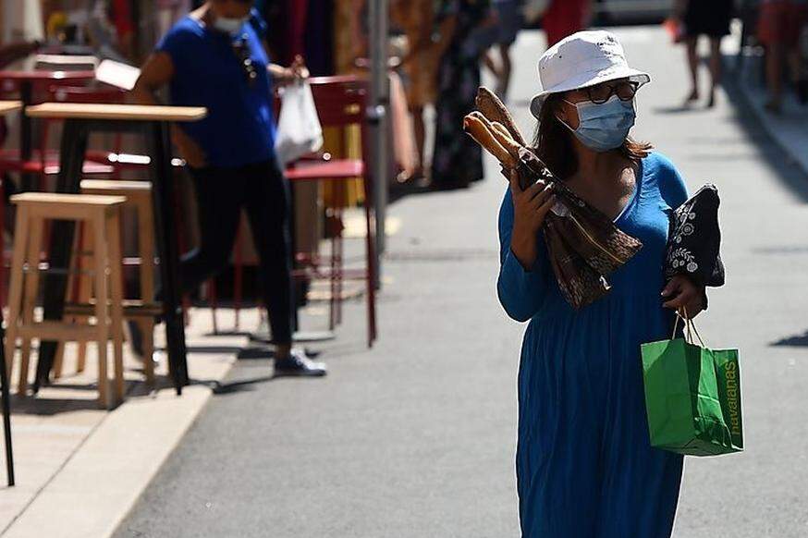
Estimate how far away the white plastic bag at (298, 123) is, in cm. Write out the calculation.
Opposite edges: (284, 86), (303, 157)
Actual span ≈ 34.6 cm
Span in the image = √((303 − 284)² + (157 − 86)²) = 73 px
Focal length ≈ 4140 px
Depth = focal length × actual span ÷ span in the image = 4140 × 34.6 ÷ 73 = 1962.2 cm
